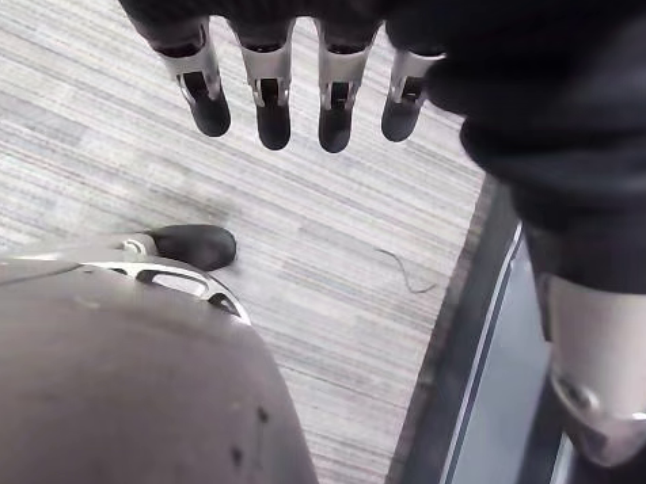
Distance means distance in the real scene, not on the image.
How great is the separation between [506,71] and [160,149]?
55.8 centimetres

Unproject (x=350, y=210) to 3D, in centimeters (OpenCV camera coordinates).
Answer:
(4.2, -4.7, 61.6)

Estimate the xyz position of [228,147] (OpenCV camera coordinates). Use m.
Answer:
(-0.133, -0.134, 0.577)

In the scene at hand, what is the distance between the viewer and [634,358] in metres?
0.08

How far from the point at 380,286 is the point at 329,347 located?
118 mm

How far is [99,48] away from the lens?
54.1 centimetres

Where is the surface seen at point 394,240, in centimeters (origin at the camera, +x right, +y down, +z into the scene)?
(10.9, -0.3, 62.9)

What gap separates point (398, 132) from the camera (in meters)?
0.20

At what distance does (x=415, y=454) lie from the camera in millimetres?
582

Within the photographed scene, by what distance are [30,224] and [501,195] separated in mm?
660

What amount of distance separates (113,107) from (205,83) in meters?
0.46

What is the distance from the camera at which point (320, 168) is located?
1.996ft

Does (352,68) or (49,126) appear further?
(49,126)

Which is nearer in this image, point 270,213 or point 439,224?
point 270,213

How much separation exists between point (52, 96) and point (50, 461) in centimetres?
57.5

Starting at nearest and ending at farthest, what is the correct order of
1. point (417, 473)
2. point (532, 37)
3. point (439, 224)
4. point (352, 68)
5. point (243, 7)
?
point (532, 37) → point (243, 7) → point (352, 68) → point (417, 473) → point (439, 224)

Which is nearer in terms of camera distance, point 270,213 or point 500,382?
point 500,382

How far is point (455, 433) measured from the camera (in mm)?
491

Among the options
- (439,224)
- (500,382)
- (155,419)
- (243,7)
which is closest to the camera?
(243,7)

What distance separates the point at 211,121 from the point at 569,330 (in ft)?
0.51

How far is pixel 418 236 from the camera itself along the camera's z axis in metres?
0.64

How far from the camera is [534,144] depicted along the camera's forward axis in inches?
2.66

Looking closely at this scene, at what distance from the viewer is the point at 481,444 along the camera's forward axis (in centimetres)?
49.5
